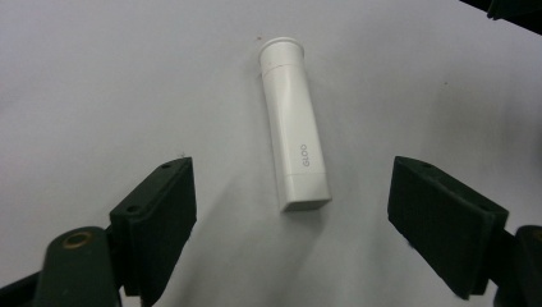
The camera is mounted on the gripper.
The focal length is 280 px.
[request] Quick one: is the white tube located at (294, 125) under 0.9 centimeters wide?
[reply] No.
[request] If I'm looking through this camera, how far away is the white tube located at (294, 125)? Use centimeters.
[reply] Roughly 12.9 centimeters.
